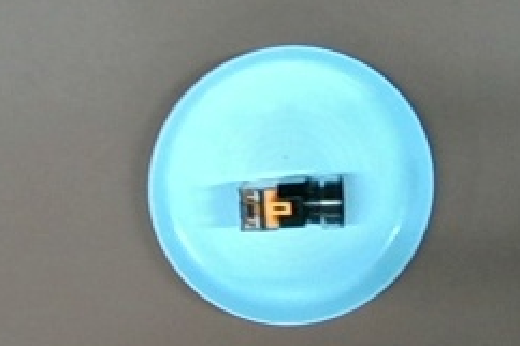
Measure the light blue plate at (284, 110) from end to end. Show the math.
Physical size ≈ 18.6 cm
Endpoints: (149, 184), (432, 184)
Apparent size = 432 − 149 = 283 px
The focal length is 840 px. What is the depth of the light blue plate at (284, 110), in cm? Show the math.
Depth = focal length × physical size ÷ apparent size = 840 × 18.6 ÷ 283 = 55.2 cm
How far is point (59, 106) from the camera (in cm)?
56.7
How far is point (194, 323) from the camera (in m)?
0.596
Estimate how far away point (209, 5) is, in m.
0.543
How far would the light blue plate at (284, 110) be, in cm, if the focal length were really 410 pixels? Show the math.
Depth = focal length × physical size ÷ apparent size = 410 × 18.6 ÷ 283 = 26.9 cm
